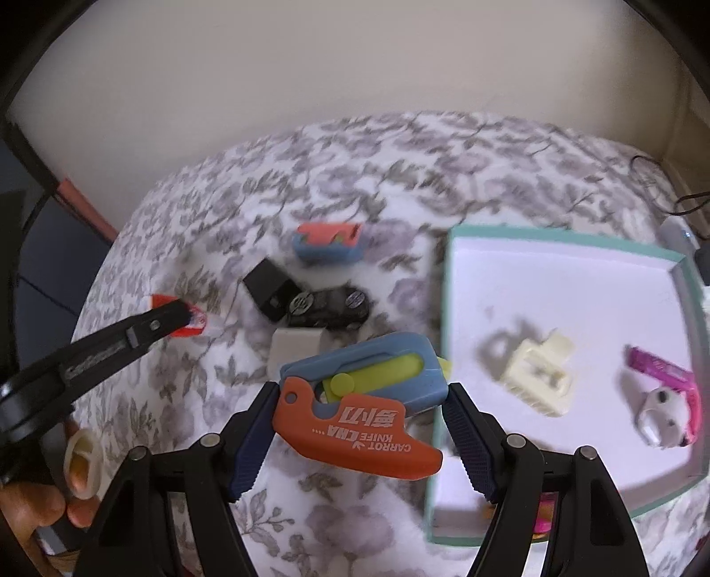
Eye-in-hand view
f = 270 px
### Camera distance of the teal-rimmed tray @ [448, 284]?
7.4 inches

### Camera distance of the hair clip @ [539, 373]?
5.6 inches

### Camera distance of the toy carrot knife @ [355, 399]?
4.1 inches

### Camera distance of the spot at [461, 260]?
8.8 inches

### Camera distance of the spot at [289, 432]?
3.8 inches

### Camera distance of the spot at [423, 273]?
9.1 inches

